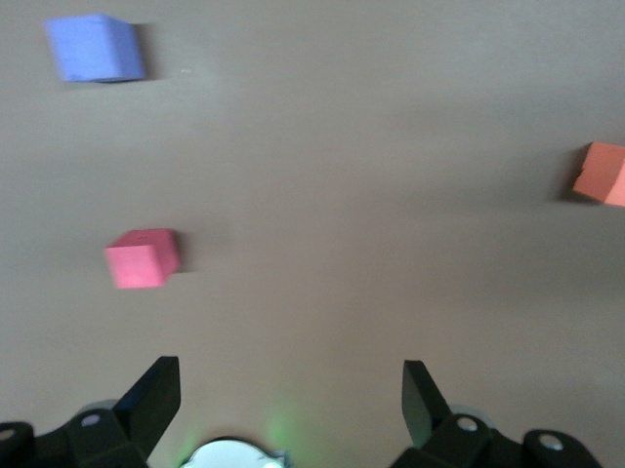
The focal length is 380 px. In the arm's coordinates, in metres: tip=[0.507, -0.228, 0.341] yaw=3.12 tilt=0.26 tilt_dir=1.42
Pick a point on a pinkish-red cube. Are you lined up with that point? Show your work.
Pinkish-red cube: pixel (144, 257)
Spot straight below the gripper: (316, 194)
Offset right in the image: about -0.217 m
Offset up in the image: about -0.066 m
Image right, in the arm's axes = (cos(yaw), sin(yaw)) = (cos(3.12), sin(3.12)) = (-1.000, 0.022)
Image up, in the arm's axes = (-sin(yaw), cos(yaw)) = (-0.022, -1.000)
Move = offset right * image right + offset up * image up = -0.217 * (-1.000, 0.022) + (-0.066) * (-0.022, -1.000) = (0.218, 0.061) m
Target = tip + move = (0.507, -0.228) + (0.218, 0.061) = (0.725, -0.167) m
Distance to move = sqrt(0.218^2 + 0.061^2) = 0.226 m
Lined up (within 0.02 m)? 0.226 >= 0.02, so no
